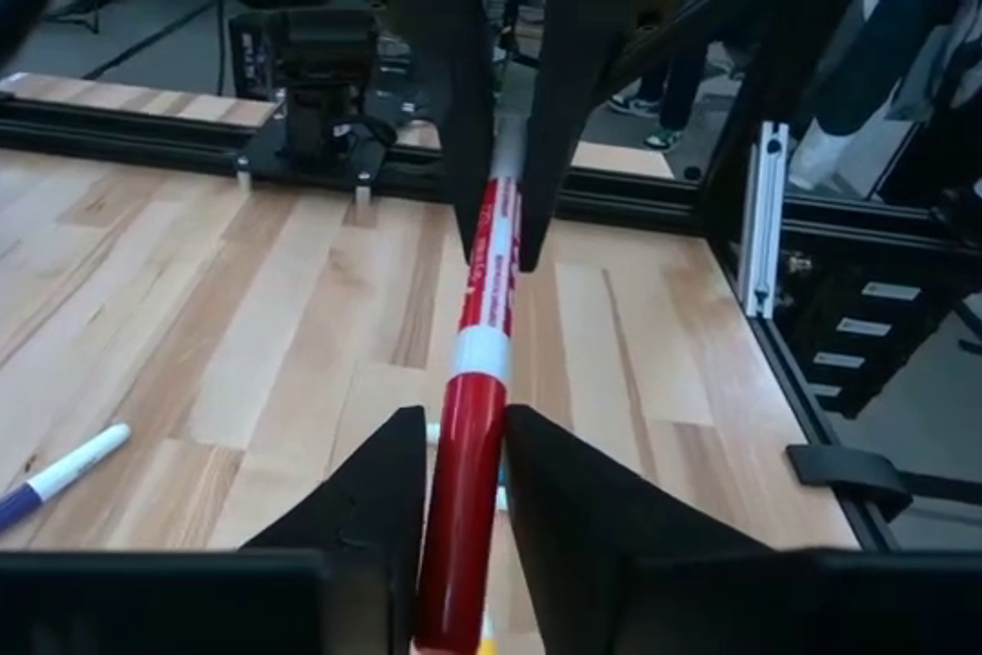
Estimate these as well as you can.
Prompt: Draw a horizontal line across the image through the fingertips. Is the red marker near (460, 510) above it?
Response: no

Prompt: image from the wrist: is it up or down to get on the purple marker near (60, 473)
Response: down

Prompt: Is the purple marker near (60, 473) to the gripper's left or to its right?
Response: left

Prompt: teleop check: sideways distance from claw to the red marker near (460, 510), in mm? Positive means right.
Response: -3

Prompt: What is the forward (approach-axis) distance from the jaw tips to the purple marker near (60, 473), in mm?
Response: 143

